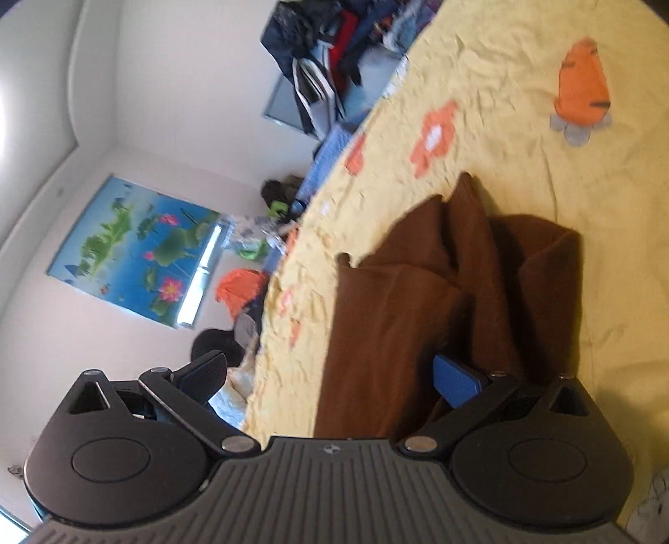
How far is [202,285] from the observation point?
2430 millimetres

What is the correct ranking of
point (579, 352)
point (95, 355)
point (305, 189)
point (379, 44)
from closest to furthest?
point (579, 352), point (305, 189), point (379, 44), point (95, 355)

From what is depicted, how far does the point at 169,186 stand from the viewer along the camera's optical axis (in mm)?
2642

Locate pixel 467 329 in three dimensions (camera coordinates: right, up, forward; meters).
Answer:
(0.066, -0.024, 0.141)

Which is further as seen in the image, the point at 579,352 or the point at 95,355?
the point at 95,355

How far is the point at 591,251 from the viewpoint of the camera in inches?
4.35

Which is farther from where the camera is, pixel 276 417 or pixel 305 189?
pixel 305 189

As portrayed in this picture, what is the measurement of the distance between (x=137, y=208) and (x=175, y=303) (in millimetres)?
1016

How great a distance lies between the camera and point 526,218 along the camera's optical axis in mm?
153

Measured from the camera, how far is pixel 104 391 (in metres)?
0.07

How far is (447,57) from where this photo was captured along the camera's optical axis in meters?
0.31

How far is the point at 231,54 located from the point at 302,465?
104.21 inches

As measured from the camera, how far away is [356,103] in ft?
5.34

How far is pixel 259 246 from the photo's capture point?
2566 millimetres

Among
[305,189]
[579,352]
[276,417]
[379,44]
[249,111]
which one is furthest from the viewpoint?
[249,111]

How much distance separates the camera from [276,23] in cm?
146.9

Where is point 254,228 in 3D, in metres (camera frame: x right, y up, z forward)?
(-0.679, 0.448, 2.605)

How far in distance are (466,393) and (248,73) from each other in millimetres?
2626

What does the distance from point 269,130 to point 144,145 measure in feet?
4.67

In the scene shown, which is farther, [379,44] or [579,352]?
[379,44]

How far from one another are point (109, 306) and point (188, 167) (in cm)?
163.1

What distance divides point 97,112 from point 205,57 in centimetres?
124.3

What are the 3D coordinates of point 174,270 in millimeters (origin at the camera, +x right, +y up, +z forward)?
(-1318, 82, 2363)
